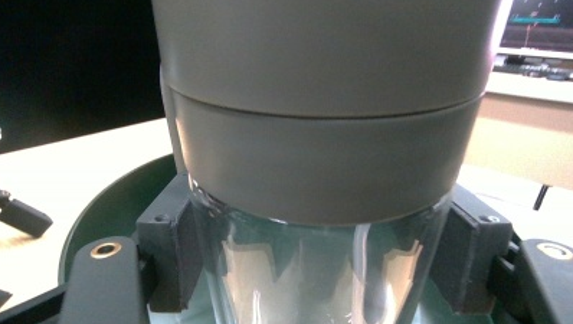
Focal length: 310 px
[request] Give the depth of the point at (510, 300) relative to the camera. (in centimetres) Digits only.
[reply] 6.6
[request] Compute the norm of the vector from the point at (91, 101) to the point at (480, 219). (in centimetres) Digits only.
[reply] 94.6
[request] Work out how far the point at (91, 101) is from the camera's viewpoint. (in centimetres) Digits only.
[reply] 81.5
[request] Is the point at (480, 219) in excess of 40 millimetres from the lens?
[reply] Yes
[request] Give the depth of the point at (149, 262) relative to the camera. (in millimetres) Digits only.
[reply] 68
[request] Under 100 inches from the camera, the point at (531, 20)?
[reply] Yes
